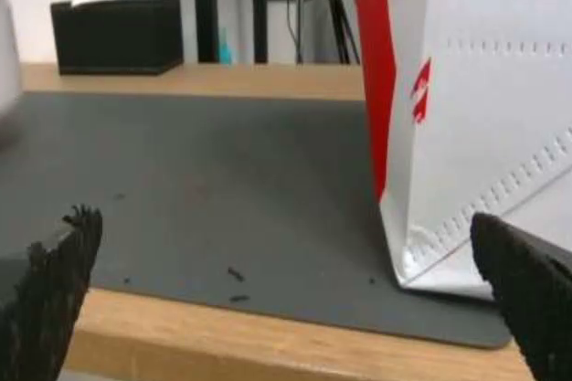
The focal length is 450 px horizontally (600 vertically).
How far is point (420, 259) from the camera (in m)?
0.23
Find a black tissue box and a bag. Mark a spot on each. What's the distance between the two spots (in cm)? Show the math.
Black tissue box: at (127, 36), depth ≈ 77.1 cm
Bag: at (525, 17), depth ≈ 19.5 cm
Offset across the image ≈ 38.4 cm
Depth offset = 77.1 − 19.5 = 57.6 cm
Straight-line distance = √(offset across the image² + depth offset²) = √(38.4² + 57.6²) = 69.2 cm
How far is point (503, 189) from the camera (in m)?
0.22
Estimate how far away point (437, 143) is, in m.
0.22
